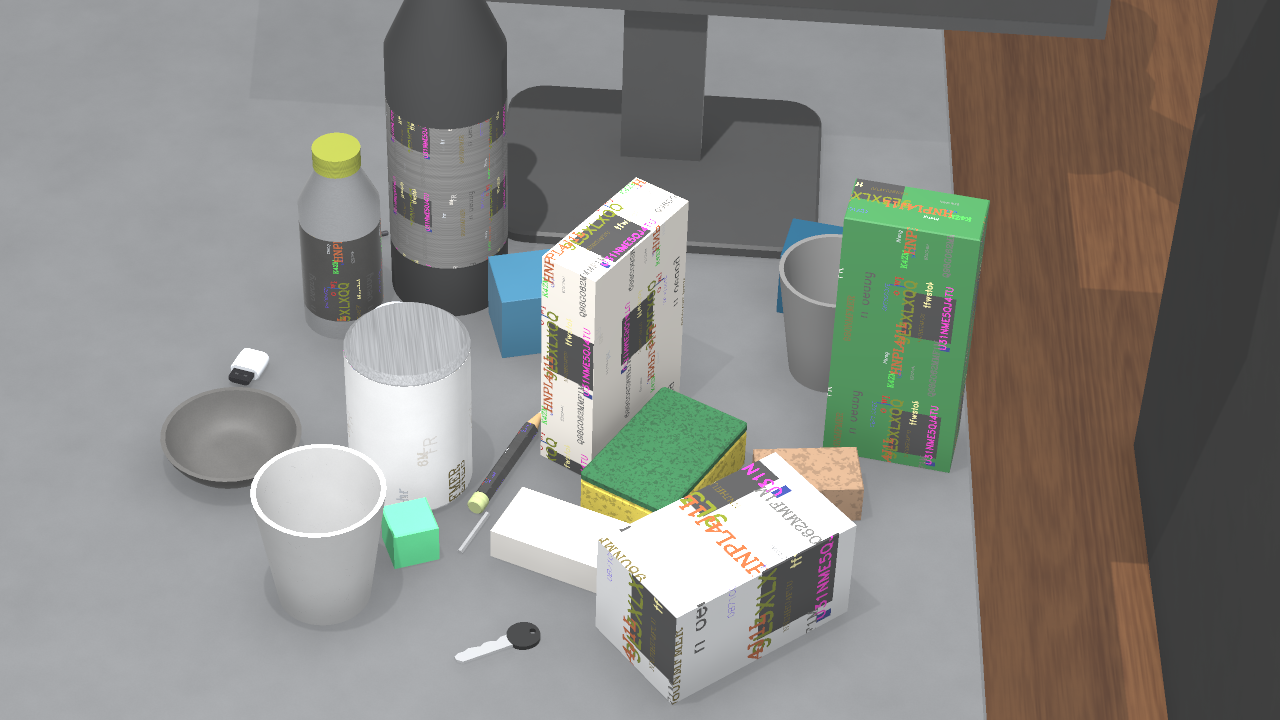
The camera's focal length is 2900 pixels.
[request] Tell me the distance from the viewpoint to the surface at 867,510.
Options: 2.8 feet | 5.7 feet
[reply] 5.7 feet
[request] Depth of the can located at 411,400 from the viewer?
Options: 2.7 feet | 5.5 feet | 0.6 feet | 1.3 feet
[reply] 5.5 feet
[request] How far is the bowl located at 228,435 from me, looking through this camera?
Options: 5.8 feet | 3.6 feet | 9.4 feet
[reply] 5.8 feet
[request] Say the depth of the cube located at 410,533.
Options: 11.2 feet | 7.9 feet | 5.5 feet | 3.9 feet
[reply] 5.5 feet
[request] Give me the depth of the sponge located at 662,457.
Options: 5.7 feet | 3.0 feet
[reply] 5.7 feet
